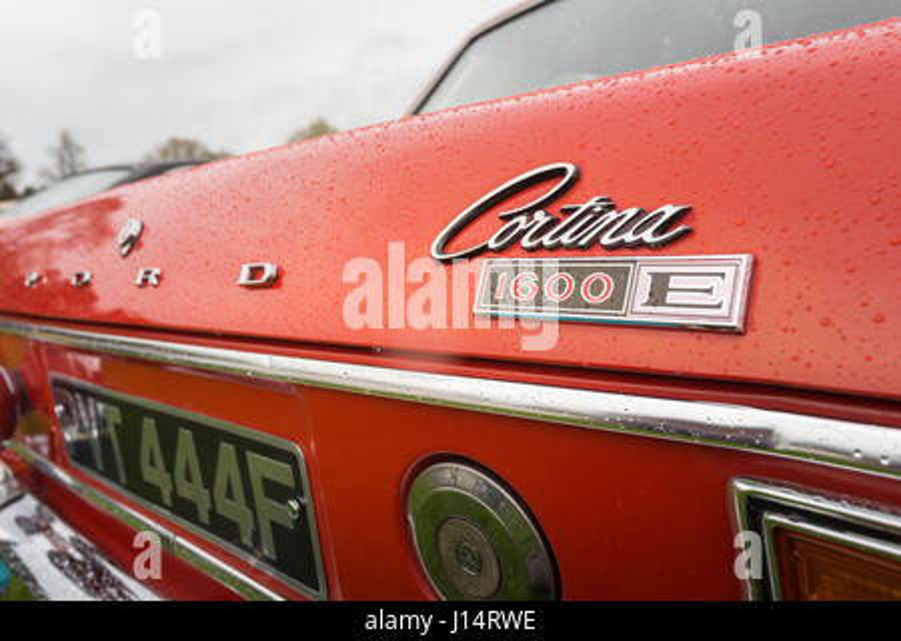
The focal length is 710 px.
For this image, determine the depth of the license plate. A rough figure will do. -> 652 millimetres
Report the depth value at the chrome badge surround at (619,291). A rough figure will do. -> 407 millimetres
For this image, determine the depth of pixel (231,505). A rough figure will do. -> 627 millimetres
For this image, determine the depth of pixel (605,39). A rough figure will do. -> 699 millimetres
